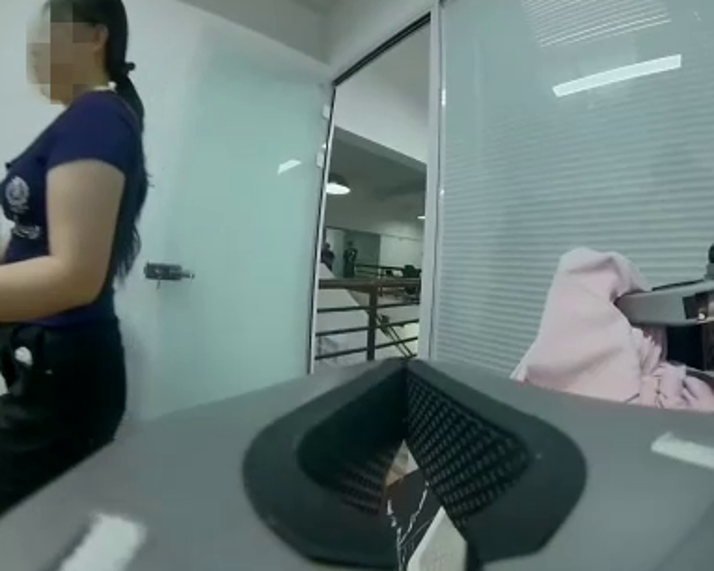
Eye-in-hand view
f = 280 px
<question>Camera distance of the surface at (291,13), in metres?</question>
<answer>1.47 m</answer>
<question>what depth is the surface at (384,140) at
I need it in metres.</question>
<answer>2.21 m</answer>
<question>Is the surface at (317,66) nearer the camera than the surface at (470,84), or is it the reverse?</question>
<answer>The surface at (470,84)</answer>
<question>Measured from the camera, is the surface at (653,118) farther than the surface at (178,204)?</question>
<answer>No</answer>
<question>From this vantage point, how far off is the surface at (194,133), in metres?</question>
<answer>1.27 m</answer>
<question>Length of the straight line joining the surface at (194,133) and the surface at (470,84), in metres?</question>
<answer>1.38 m</answer>
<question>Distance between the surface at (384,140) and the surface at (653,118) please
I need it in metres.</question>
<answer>2.08 m</answer>
